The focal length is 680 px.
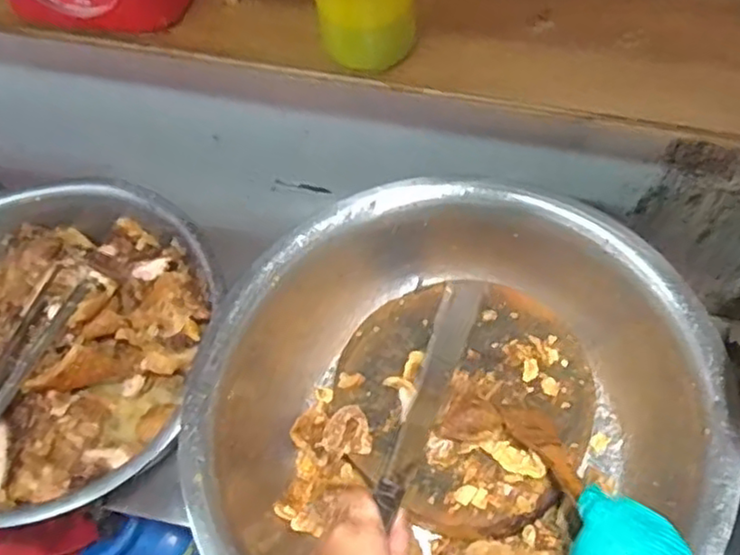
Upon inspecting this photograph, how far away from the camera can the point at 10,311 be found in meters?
0.901

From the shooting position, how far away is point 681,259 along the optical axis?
984 millimetres

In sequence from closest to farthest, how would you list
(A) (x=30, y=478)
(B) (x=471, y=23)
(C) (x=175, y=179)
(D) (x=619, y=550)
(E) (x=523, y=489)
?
(D) (x=619, y=550), (B) (x=471, y=23), (E) (x=523, y=489), (A) (x=30, y=478), (C) (x=175, y=179)

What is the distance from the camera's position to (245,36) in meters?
0.579

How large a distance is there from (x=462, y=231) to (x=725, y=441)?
39.1 cm

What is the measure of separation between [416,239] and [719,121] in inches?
16.91

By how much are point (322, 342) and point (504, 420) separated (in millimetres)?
264

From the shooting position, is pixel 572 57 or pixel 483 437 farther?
pixel 483 437

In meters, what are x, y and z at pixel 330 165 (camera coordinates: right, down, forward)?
(-0.060, -0.182, 1.177)

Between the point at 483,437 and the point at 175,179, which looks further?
the point at 175,179

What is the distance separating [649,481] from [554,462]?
16.3cm

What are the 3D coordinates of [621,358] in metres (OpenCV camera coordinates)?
(0.314, 0.102, 0.806)

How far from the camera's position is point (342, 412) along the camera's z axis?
0.746 metres

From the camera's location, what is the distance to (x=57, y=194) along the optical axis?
2.980 feet

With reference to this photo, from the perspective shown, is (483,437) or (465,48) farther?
(483,437)

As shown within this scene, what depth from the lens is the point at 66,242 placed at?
91.6cm

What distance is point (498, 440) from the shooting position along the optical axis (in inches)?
27.67

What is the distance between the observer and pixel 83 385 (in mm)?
840

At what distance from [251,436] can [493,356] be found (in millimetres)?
306

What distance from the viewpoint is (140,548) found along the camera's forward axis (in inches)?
45.72

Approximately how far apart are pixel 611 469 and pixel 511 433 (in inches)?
6.68

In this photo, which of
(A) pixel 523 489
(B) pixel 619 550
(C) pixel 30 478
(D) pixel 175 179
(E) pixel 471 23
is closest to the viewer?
(B) pixel 619 550

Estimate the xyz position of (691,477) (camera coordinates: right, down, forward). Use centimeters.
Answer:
(33.6, 20.9, 65.5)
